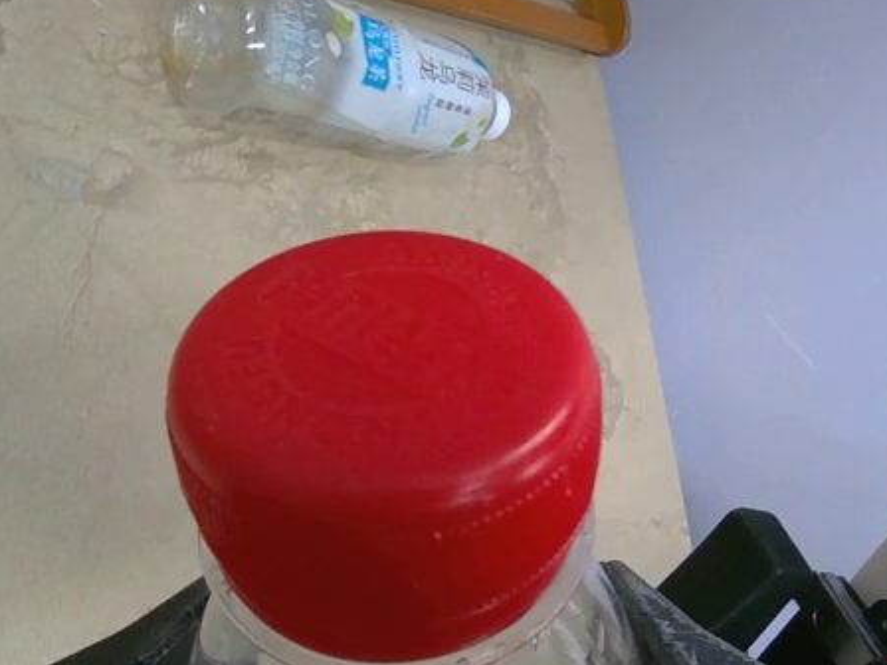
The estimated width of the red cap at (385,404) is 4.0 cm.
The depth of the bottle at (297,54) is 35.8 cm.
